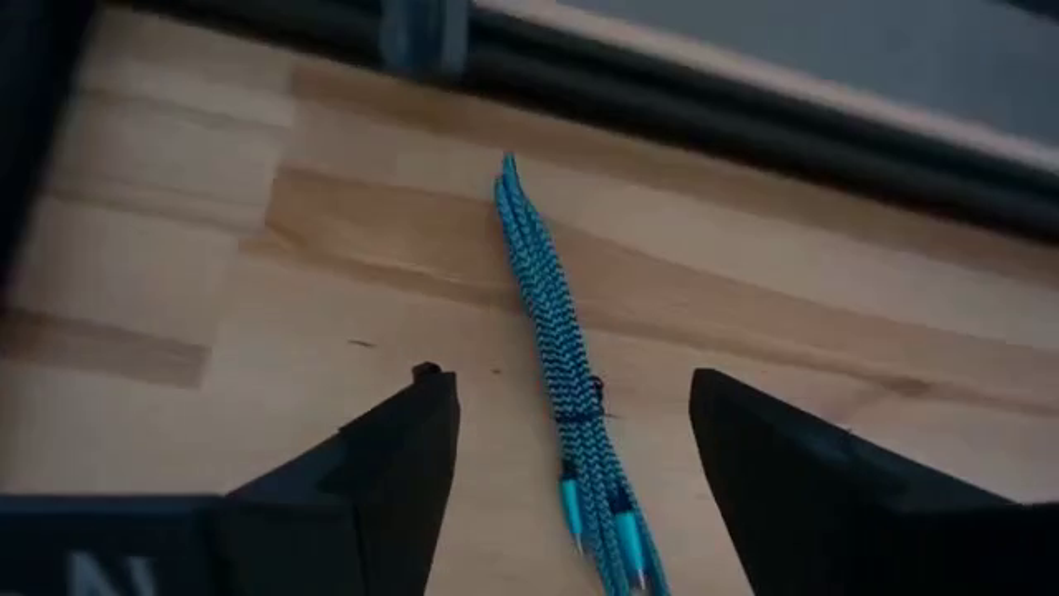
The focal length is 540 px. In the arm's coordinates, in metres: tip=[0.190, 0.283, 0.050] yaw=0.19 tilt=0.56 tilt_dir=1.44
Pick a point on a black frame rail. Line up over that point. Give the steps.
Black frame rail: at (695, 100)
Spot straight below the gripper: (543, 397)
Gap right in the image: about 0.046 m
Gap up in the image: about 0.089 m
Image right, in the arm's axes = (cos(yaw), sin(yaw)) = (cos(0.19), sin(0.19)) = (0.982, 0.189)
Image up, in the arm's axes = (-sin(yaw), cos(yaw)) = (-0.189, 0.982)
Move = gap right * image right + gap up * image up = 0.046 * (0.982, 0.189) + 0.089 * (-0.189, 0.982) = (0.028, 0.096) m
Target = tip + move = (0.190, 0.283) + (0.028, 0.096) = (0.218, 0.379) m
Length of the move = sqrt(0.028^2 + 0.096^2) = 0.100 m
Lined up already (within 0.02 m)? 0.100 >= 0.02, so no
